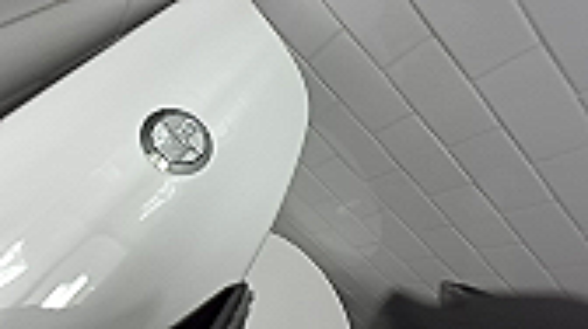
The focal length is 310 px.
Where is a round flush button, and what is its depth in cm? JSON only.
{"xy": [176, 141], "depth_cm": 25.7}
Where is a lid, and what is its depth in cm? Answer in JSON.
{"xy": [292, 292], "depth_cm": 70.8}
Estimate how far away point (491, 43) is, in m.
0.350
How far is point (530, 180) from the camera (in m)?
0.440
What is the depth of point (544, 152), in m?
0.405
